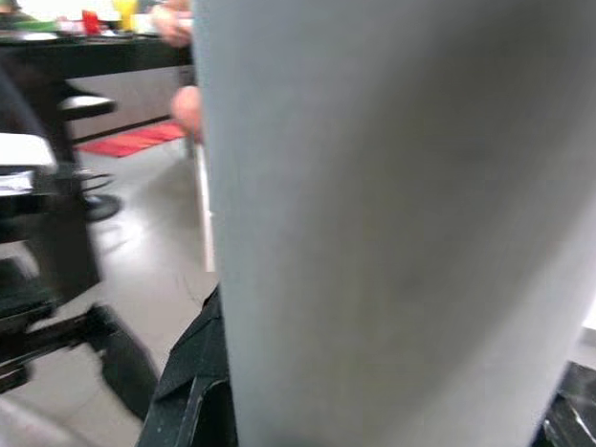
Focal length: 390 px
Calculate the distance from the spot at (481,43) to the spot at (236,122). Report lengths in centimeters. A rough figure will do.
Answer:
Approximately 3 centimeters.
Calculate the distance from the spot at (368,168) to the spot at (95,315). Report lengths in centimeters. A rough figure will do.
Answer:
Approximately 18 centimeters.
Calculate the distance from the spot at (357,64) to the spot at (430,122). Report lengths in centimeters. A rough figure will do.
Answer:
Approximately 1 centimeter.
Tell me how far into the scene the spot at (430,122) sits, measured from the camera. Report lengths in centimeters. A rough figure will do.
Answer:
I'd estimate 4 centimeters.
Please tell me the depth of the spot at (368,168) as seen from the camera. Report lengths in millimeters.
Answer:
The camera is 43 millimeters from the spot at (368,168).
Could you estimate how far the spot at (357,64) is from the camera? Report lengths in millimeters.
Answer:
It's about 40 millimeters away.
